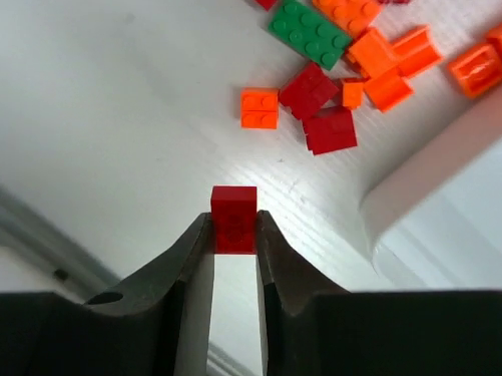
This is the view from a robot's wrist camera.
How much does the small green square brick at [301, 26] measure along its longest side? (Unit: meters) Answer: Probably 0.031m.
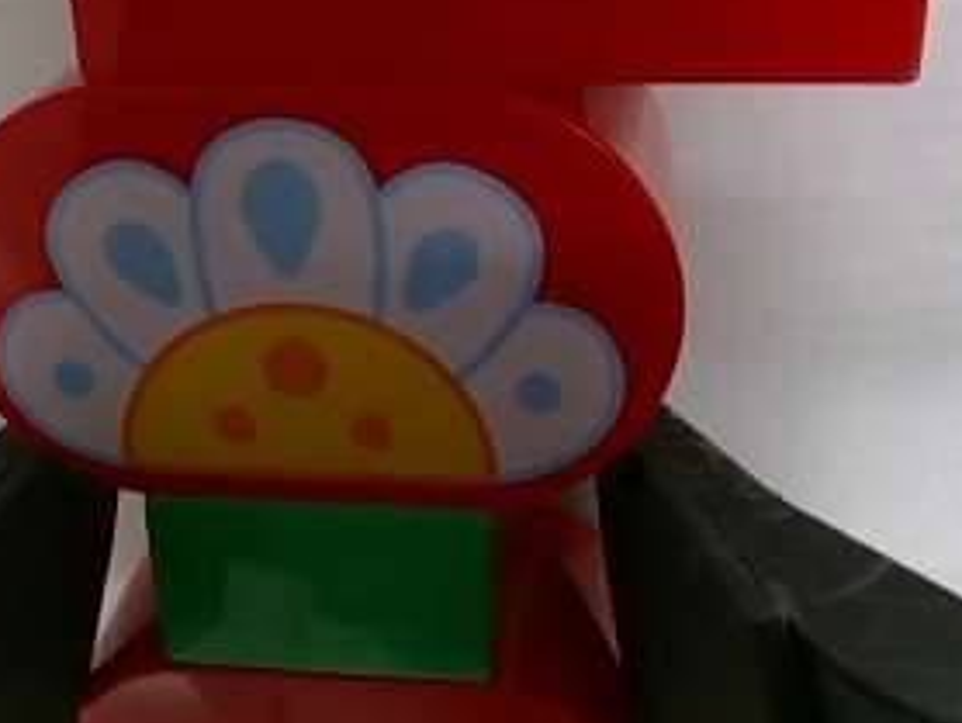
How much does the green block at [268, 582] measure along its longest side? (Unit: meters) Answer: Probably 0.030m.
